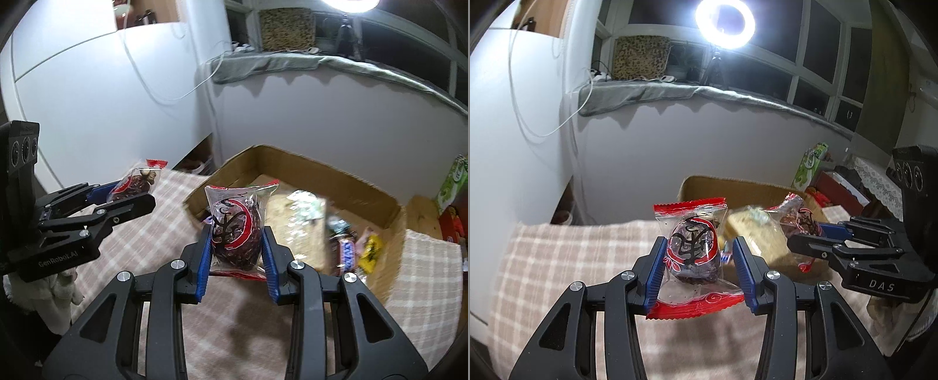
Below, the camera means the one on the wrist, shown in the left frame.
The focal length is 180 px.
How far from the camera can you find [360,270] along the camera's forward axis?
165 mm

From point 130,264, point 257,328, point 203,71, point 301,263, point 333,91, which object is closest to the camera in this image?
point 301,263

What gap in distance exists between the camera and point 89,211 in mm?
329

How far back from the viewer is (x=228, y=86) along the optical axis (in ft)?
2.033

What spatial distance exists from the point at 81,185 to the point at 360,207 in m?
0.366

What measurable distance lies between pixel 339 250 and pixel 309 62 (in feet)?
1.738

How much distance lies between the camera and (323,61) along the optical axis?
15.69 inches

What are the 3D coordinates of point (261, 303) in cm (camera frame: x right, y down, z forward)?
(3.0, 13.8, 17.5)

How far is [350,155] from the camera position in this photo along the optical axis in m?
0.561

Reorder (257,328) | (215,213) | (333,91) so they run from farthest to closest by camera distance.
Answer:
(333,91) > (257,328) > (215,213)

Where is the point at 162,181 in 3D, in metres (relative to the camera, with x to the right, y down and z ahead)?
(-0.157, -0.007, 0.369)

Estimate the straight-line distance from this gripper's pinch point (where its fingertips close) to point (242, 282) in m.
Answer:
0.109

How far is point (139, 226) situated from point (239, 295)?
21.1cm

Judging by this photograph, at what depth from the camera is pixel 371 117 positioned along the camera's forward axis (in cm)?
43.6

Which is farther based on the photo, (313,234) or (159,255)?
(159,255)

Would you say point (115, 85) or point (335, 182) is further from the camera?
point (115, 85)

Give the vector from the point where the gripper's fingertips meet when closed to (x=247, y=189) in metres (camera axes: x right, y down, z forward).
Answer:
(0.007, -0.034, -0.008)

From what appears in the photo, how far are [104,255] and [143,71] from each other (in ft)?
1.635

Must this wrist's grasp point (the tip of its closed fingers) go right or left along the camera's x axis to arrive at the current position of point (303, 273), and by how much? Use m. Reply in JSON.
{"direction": "right", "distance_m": 0.030}

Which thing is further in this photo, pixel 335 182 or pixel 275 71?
pixel 275 71

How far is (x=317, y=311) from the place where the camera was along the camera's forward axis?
4.7cm

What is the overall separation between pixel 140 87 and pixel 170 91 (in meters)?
0.124

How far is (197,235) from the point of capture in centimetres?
25.1

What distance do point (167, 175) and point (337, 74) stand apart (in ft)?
1.859

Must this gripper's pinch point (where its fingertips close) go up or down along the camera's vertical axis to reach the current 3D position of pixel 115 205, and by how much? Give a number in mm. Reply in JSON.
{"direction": "up", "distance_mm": 21}

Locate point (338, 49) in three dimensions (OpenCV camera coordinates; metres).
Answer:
(0.631, -0.821, 0.722)

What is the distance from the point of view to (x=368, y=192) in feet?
0.650
